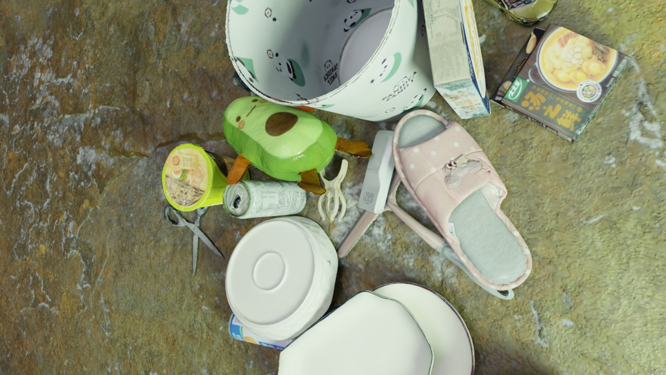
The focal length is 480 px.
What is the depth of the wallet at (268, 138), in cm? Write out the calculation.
Endpoints: (264, 99), (264, 171)
True size ~ 12.6 cm
Apparent size = 171 - 99 = 72 px
Depth = focal length * true size / apparent size = 480 * 12.6 / 72 = 84.0 cm
